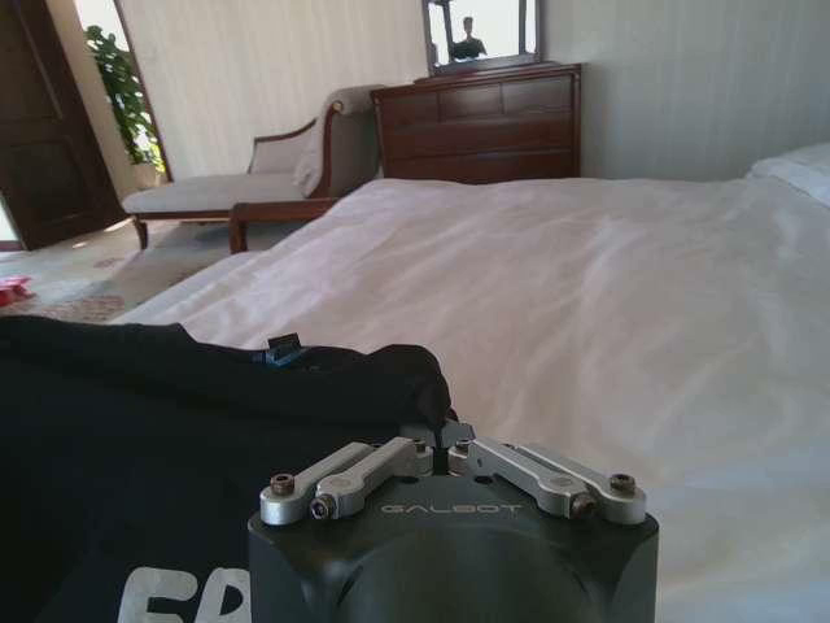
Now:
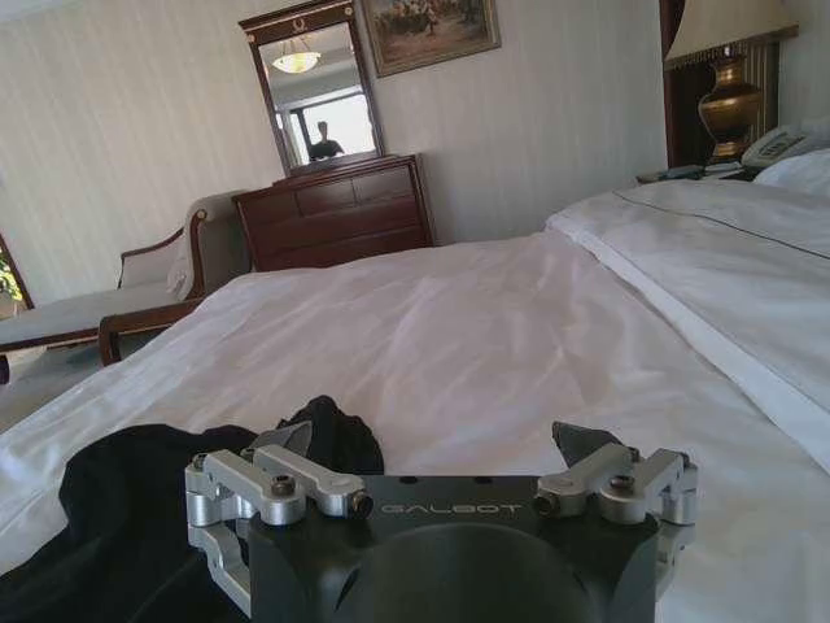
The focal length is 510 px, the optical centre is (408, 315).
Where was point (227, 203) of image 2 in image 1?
[365, 97]
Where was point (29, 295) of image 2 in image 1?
[169, 168]
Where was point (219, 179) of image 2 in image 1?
[359, 70]
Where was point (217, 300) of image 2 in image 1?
[354, 204]
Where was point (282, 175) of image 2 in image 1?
[425, 73]
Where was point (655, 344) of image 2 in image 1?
out of view
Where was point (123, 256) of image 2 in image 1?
[256, 141]
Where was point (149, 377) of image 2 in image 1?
[283, 286]
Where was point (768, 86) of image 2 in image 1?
out of view
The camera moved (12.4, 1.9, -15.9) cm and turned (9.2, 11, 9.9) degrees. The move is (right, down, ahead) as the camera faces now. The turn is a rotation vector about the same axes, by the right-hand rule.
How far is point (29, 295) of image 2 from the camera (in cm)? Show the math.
In image 1: (169, 168)
Lens distortion: small
With the camera's turn undone = (169, 168) rotated by (-9.2, -11, -9.9) degrees = (28, 297)
Shift in y = 297 - 295 = 2 px, too small to triangulate
Depth by eye: about 400.4 cm
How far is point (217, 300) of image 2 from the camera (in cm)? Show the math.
In image 1: (354, 204)
Lens distortion: small
With the camera's turn undone = (354, 204) rotated by (-9.2, -11, -9.9) degrees = (242, 304)
Shift in x = 242 - 217 = 25 px
Pixels from centre = 242 - 408 = -166 px
Depth = (focal length * move right - pixels from centre * move ahead) / shift = (510 * 12.4 - (-166) * (-15.9)) / 25 = (6324 - 2639.4) / 25 = 3684.6 / 25 = 147.4 cm
